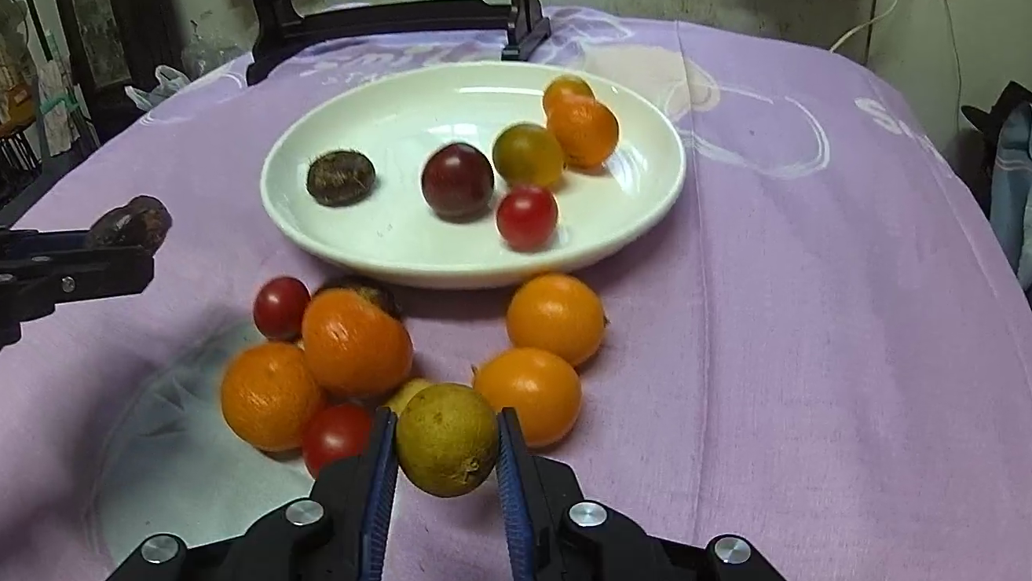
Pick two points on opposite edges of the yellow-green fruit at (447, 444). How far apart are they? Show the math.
Real span ≈ 2.8 cm
Opposite edges: (437, 382), (457, 496)
Apparent span = sqrt((457 - 437)^2 + (496 - 382)^2) = 116 px
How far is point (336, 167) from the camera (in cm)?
27.6
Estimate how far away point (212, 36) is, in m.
1.332
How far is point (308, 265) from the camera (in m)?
0.262
